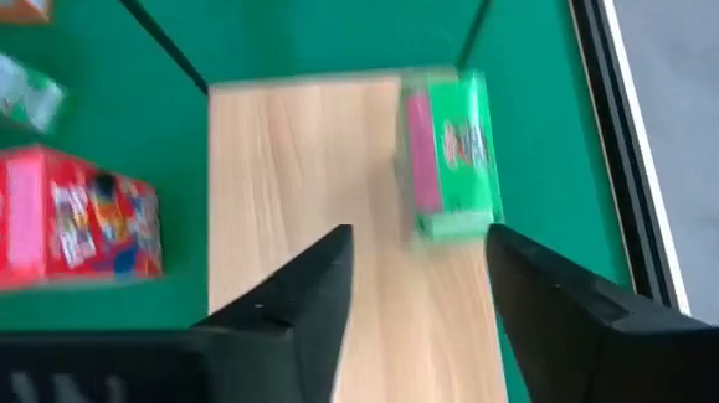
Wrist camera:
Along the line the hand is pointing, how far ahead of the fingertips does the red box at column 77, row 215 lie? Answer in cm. 11.8cm
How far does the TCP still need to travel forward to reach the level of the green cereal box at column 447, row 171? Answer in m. 0.067m
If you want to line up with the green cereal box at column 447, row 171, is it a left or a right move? right
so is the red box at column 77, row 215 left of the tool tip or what yes
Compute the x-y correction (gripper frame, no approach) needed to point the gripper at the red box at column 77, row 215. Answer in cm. left by 19.5cm, down by 4.7cm
